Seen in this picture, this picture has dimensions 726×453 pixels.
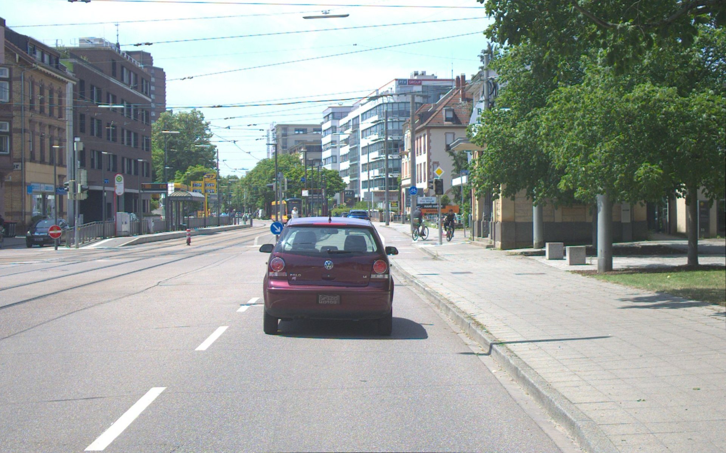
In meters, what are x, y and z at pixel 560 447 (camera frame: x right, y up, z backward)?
(1.32, -1.48, -8.58)

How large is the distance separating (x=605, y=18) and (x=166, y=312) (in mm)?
7954

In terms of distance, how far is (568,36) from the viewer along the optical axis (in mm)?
19098

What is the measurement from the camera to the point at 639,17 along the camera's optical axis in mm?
19024

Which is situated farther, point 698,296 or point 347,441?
point 698,296

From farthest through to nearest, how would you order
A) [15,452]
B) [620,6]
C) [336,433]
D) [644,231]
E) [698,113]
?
[644,231], [698,113], [620,6], [336,433], [15,452]

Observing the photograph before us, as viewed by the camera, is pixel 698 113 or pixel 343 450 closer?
pixel 343 450

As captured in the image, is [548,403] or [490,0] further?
[490,0]

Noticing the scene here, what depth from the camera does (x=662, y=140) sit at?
2863 cm

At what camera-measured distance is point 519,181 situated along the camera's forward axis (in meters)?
43.0

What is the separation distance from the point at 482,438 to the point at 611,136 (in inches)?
830

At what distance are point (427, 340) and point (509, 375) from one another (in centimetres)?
350

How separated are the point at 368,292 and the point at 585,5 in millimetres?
5756

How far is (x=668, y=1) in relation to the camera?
2132 cm

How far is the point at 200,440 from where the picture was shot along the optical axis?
875cm

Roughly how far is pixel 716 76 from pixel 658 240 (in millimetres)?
18117

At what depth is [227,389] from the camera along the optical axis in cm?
1117

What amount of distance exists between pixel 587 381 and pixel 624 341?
311 cm

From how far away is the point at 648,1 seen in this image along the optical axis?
62.9 ft

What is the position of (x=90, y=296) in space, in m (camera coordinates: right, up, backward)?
(-5.25, -1.45, -25.22)

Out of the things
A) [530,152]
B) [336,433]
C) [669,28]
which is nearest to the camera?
[336,433]

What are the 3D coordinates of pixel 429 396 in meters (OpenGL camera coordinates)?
(0.58, -1.46, -10.88)

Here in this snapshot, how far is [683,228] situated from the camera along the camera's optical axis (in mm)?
51883
